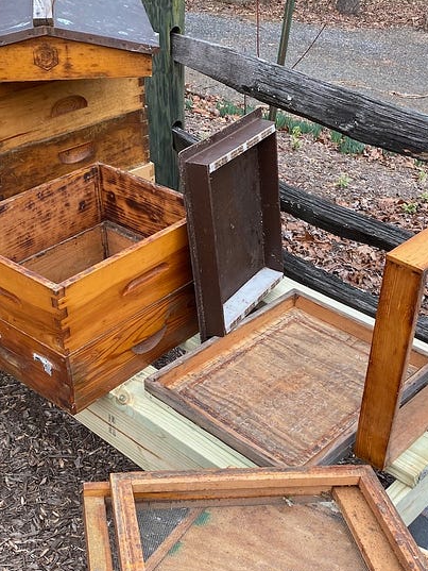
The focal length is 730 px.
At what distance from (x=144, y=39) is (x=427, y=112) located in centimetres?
703

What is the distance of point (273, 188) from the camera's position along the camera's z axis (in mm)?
2944

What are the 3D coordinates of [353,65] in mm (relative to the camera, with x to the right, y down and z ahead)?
(2093, -3281, 11261)

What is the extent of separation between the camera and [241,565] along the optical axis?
1718mm

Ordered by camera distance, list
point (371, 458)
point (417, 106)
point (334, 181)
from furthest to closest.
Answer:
point (417, 106) → point (334, 181) → point (371, 458)

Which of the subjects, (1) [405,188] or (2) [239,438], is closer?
(2) [239,438]

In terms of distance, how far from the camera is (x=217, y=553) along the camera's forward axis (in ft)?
5.70

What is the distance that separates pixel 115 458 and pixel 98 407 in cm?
63

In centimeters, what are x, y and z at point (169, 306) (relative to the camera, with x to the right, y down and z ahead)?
(-16, 8, 259)

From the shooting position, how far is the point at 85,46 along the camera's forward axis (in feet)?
8.23

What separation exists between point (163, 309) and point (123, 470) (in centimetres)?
87

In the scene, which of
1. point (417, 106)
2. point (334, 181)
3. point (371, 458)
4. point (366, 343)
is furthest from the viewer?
point (417, 106)

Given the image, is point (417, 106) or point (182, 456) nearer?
point (182, 456)

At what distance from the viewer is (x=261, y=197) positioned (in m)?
2.96

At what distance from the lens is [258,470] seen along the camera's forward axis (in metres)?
1.87

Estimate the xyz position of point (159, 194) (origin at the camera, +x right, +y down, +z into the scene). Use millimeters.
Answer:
(-202, -338, 2777)

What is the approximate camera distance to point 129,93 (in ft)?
10.0

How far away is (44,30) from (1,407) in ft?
5.55

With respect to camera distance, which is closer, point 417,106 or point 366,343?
point 366,343

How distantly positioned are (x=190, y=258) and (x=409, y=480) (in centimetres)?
103

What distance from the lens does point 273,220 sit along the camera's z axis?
2.98 meters

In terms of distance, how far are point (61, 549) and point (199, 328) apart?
3.22ft

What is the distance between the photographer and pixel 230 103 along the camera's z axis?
23.7ft
